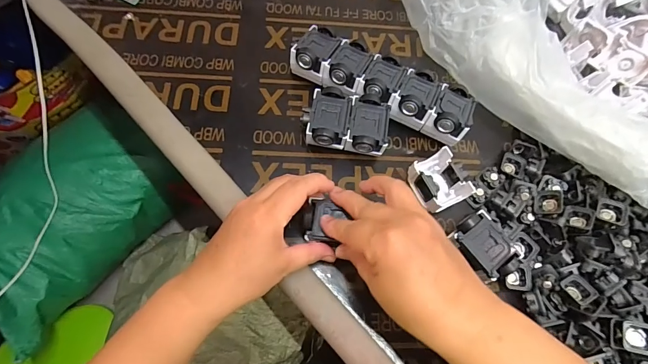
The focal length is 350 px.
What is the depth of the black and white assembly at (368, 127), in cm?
40.2
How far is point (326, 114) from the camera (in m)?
0.380
